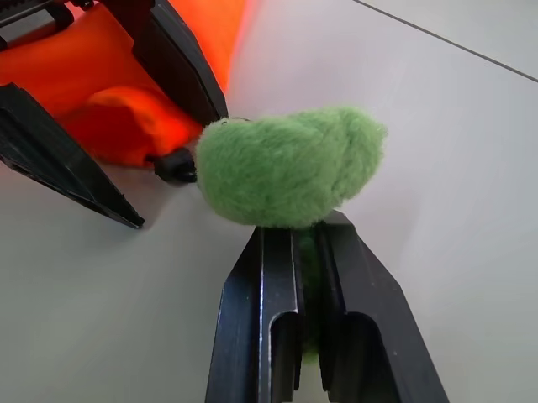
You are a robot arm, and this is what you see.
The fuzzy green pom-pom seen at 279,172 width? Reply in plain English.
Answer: I'd estimate 2.4 centimetres.
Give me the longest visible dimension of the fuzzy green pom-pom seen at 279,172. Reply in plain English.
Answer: I'd say 4.1 centimetres.
